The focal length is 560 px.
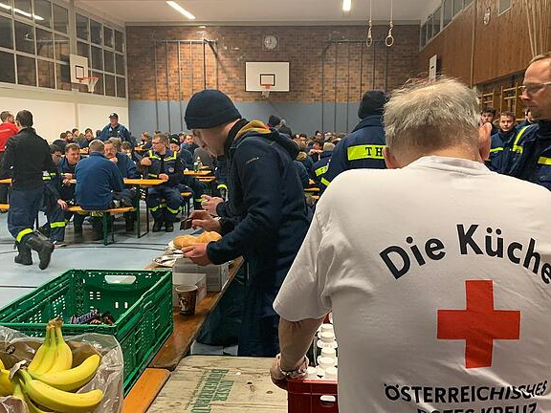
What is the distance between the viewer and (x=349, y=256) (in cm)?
102

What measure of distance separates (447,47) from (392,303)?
12945mm

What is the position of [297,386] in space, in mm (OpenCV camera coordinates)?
(51, 405, 1251)

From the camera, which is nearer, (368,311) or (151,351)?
(368,311)

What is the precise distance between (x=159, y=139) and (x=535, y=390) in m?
7.77

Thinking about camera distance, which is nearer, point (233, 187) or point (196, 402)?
point (196, 402)

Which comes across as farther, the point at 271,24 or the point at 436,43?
the point at 271,24

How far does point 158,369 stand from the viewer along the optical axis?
174cm

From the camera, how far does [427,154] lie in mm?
1099

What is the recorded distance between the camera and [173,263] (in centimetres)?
272

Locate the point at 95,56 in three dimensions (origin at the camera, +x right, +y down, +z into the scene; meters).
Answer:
(-5.20, -4.33, 16.38)

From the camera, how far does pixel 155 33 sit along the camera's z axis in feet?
57.5

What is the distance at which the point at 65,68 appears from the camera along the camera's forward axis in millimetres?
14605

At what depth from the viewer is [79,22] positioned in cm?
1552

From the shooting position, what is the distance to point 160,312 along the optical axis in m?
1.94

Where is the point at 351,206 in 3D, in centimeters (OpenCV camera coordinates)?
(14, 0, 104)

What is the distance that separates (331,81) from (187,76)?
177 inches

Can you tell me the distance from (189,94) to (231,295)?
14.6 metres

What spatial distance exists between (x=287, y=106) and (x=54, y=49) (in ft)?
22.1

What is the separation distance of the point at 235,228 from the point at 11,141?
211 inches

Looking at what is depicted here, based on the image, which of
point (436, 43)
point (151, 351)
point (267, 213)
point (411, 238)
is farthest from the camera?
point (436, 43)

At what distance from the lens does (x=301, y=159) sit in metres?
8.30

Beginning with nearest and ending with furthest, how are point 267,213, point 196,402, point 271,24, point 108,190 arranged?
point 196,402
point 267,213
point 108,190
point 271,24
